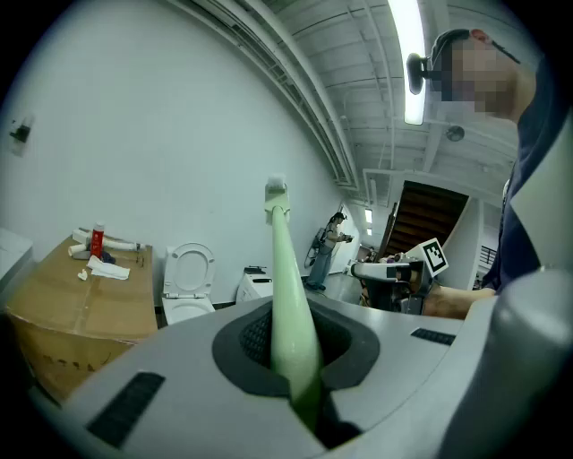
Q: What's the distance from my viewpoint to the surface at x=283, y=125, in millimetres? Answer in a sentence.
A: The distance from the camera to the surface at x=283, y=125 is 1351 millimetres.
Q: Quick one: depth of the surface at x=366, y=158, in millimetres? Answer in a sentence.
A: The surface at x=366, y=158 sits 2035 millimetres from the camera.
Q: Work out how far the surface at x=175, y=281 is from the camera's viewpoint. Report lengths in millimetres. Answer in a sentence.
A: In this image, the depth of the surface at x=175, y=281 is roughly 721 millimetres.
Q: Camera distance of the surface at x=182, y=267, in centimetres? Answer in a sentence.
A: The surface at x=182, y=267 is at a depth of 76.8 centimetres.
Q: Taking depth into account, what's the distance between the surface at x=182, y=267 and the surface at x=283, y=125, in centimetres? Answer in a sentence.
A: In the real scene, the surface at x=182, y=267 and the surface at x=283, y=125 are separated by 170.2 centimetres, point to point.
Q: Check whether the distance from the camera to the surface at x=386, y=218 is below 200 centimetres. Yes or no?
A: no
